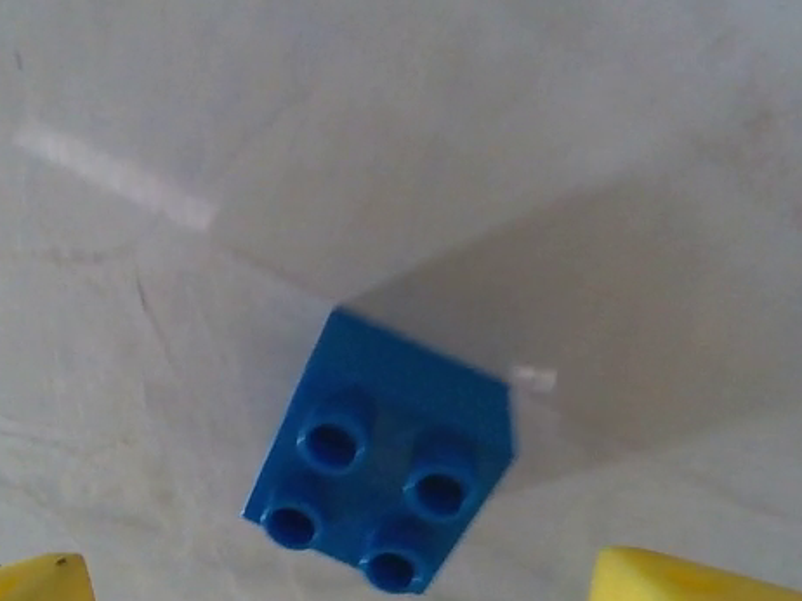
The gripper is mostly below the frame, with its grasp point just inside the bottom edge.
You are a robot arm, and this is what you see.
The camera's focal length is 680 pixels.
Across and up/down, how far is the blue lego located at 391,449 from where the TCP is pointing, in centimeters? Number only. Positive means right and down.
(0.8, -1.4)
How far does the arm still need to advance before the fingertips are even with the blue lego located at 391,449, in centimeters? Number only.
1.2
